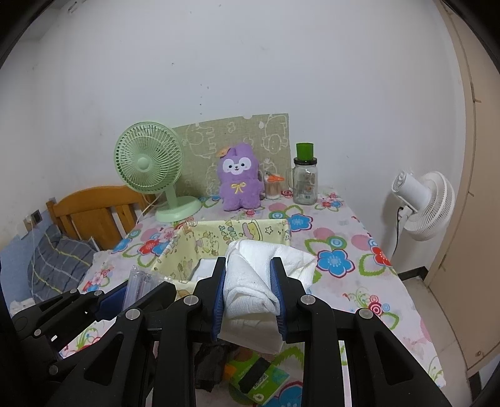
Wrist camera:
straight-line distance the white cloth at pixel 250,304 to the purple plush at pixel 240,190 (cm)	50.9
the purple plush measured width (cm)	12.2
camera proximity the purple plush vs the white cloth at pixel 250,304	white cloth
